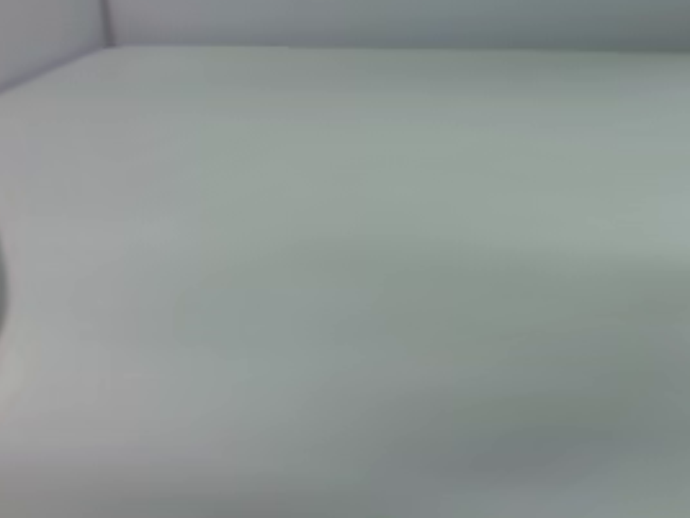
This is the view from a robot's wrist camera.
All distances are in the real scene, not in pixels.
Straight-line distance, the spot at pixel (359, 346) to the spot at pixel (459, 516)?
About 9.9 cm apart.
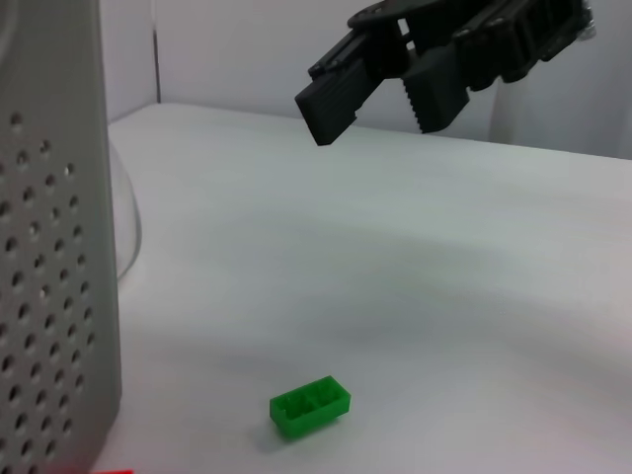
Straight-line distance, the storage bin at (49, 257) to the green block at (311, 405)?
About 12.6 cm apart.
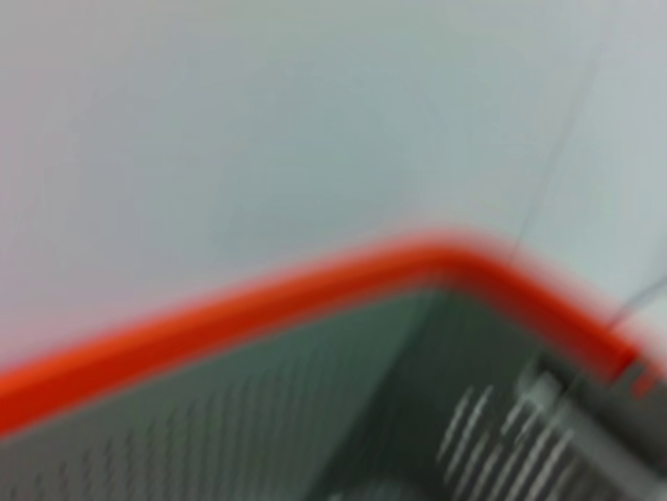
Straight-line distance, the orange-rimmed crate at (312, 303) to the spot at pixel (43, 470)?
About 13.5 cm apart.
